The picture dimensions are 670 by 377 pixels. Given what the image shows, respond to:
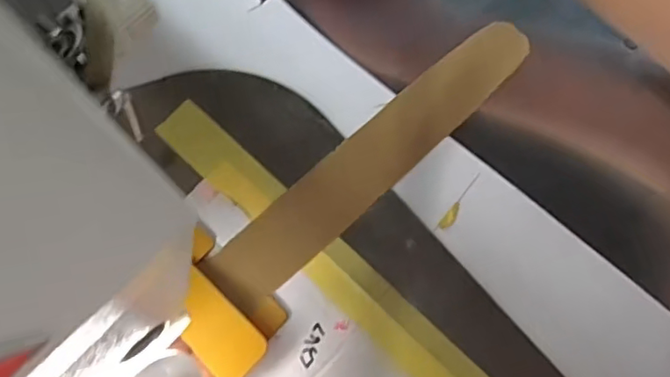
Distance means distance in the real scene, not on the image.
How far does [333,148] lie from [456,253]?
0.08 meters

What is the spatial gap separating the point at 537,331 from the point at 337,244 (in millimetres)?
102

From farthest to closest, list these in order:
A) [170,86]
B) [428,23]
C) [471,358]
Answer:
[428,23]
[170,86]
[471,358]

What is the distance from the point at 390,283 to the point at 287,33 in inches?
5.71

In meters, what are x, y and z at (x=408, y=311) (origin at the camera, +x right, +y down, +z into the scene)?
(0.035, 0.058, 0.285)

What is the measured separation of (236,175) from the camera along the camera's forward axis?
0.30 meters

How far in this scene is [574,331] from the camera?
0.933 feet

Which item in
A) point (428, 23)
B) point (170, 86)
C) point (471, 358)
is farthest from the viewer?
point (428, 23)

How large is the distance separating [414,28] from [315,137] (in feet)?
0.46

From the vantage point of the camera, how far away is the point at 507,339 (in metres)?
0.28

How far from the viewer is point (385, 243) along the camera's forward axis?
0.29 metres

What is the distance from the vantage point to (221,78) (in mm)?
316

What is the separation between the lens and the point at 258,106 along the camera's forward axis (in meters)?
0.31

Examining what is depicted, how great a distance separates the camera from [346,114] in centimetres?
31.3

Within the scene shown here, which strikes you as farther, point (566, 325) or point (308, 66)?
point (308, 66)

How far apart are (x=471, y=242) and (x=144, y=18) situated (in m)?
0.19

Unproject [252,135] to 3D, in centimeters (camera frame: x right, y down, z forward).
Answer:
(-4.3, -2.7, 30.7)

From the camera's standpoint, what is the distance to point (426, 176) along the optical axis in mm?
305

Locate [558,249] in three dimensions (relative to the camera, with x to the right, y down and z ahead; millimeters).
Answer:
(108, 29, 294)

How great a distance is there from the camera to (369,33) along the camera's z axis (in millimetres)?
409

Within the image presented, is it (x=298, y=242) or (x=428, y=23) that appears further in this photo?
(x=428, y=23)

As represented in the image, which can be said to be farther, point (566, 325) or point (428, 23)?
point (428, 23)
